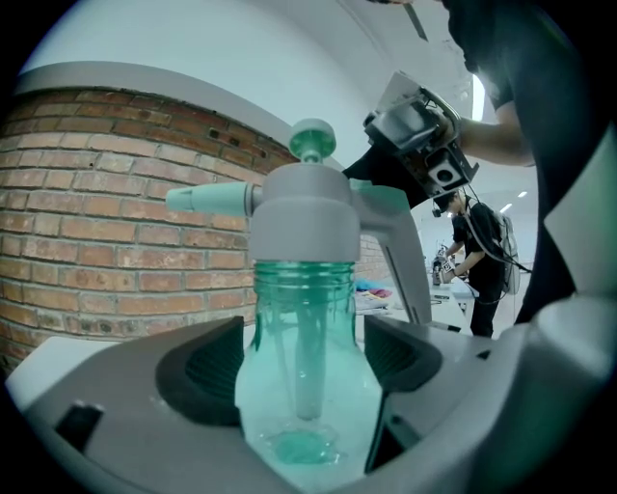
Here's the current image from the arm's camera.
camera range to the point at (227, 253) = 39.6 centimeters.
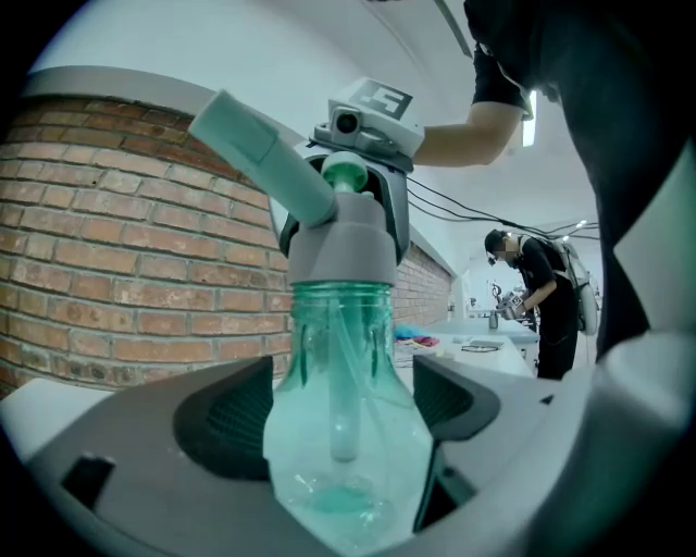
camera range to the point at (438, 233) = 145.0 centimeters.
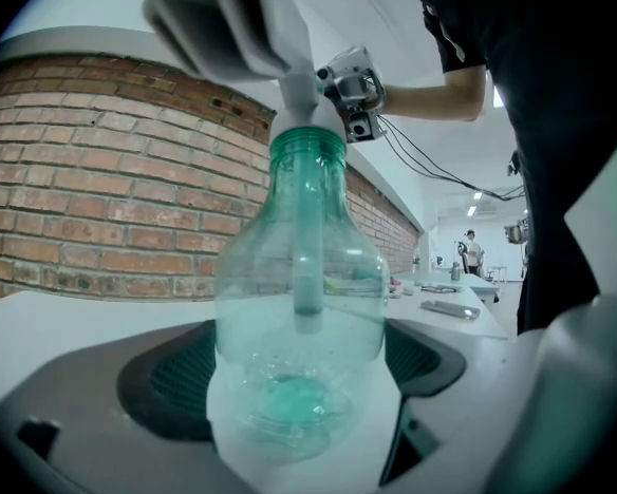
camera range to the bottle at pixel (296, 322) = 6.2 centimeters.
